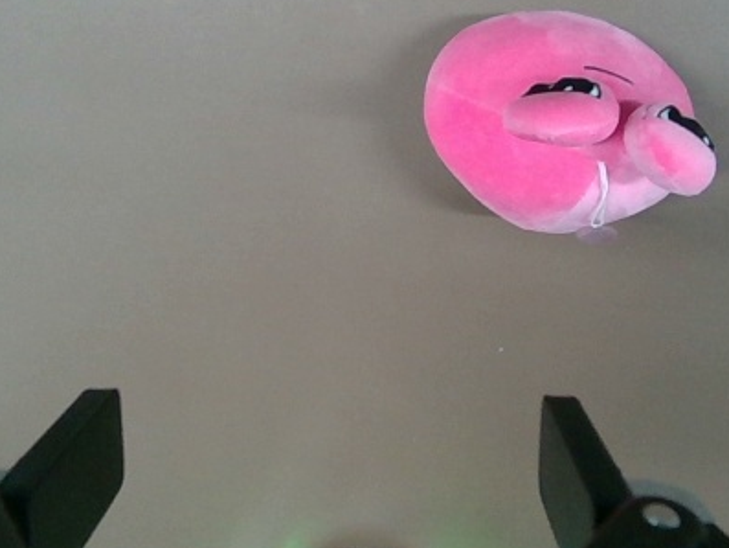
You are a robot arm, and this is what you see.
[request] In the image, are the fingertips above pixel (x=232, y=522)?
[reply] yes
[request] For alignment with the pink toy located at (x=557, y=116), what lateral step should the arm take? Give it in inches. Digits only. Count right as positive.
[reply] 4.2
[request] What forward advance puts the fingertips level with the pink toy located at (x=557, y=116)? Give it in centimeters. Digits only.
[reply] 22.7
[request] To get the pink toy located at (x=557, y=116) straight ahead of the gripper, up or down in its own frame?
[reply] up
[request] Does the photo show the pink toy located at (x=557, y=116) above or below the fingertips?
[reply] above
